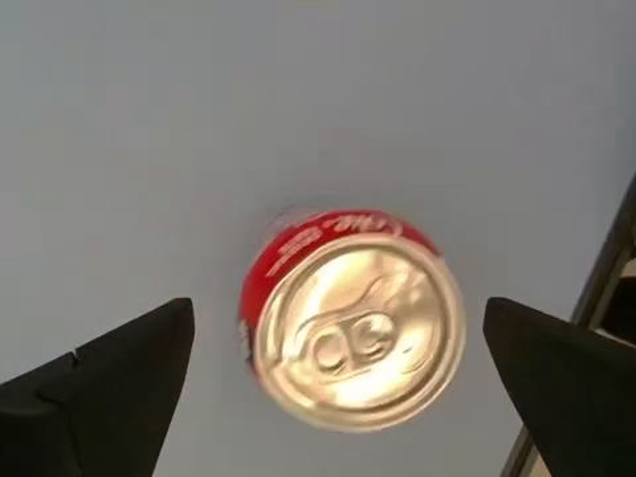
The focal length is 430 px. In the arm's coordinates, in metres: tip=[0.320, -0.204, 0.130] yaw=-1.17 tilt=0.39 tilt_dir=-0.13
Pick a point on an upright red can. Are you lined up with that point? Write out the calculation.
Upright red can: at (351, 318)
Where the gripper would land: (340, 316)
Error right in the image ≈ 0.001 m
Error up in the image ≈ 0.001 m
Image right, in the arm's axes = (cos(yaw), sin(yaw)) = (cos(-1.17), sin(-1.17)) = (0.390, -0.921)
Image up, in the arm's axes = (-sin(yaw), cos(yaw)) = (0.921, 0.390)
Move = error right · image right + error up · image up = 0.001 · (0.390, -0.921) + 0.001 · (0.921, 0.390) = (0.001, -0.001) m
New position = tip + move = (0.320, -0.204) + (0.001, -0.001) = (0.321, -0.205) m
Length of the move = √(0.001² + (-0.001)²) = 0.001 m
Lined up (within 0.02 m)? 0.001 < 0.02, so yes
